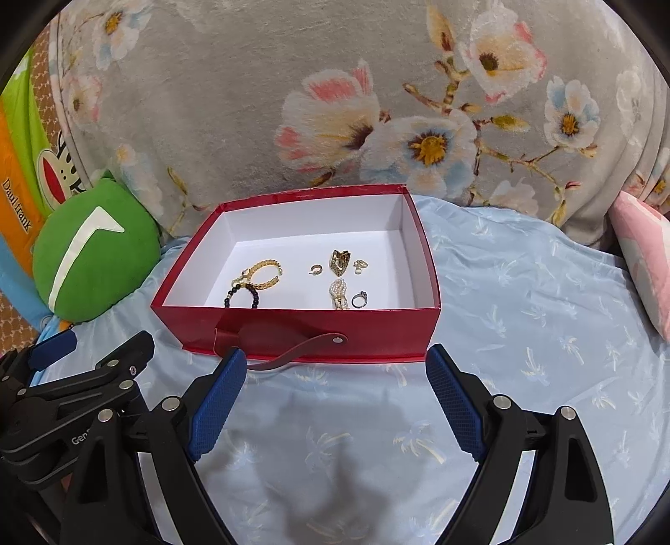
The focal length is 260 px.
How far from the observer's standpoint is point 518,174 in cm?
38.3

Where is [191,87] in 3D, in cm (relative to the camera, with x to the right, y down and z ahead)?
(-23.9, -32.1, 28.7)

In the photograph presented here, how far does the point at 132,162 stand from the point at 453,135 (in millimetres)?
617

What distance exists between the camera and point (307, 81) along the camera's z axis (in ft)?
0.991

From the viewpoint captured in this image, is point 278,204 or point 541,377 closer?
point 541,377

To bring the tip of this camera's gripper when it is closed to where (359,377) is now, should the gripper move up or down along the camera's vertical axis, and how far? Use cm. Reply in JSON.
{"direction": "down", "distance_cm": 6.8}

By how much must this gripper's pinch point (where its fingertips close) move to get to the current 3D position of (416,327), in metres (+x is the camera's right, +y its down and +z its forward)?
(0.075, 0.007, 0.107)

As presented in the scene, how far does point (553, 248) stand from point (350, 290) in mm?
411

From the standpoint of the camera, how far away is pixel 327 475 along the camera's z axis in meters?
0.188

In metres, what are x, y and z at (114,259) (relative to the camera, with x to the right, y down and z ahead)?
(-0.465, -0.046, 0.395)

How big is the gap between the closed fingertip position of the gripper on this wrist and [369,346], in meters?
0.147

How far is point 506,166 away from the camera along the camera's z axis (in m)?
0.379

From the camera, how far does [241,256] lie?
449 millimetres

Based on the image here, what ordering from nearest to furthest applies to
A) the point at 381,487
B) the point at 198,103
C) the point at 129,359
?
1. the point at 129,359
2. the point at 381,487
3. the point at 198,103

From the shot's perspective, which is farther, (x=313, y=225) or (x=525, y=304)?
(x=313, y=225)

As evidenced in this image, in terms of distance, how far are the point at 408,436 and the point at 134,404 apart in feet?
0.746

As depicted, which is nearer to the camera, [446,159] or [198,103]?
[198,103]

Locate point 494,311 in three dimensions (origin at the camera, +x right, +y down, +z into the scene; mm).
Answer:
(222, 42, 315)

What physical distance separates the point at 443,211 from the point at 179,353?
488mm

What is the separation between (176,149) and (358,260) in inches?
15.58

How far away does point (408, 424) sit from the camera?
0.220 m

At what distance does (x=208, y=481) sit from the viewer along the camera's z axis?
0.176 metres

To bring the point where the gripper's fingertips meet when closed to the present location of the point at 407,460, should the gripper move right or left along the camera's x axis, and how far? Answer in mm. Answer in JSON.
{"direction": "right", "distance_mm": 64}

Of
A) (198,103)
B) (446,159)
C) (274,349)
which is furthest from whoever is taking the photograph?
(446,159)

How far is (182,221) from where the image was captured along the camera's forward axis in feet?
1.637

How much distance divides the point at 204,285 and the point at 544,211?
686 millimetres

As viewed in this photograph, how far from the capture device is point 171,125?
33.1cm
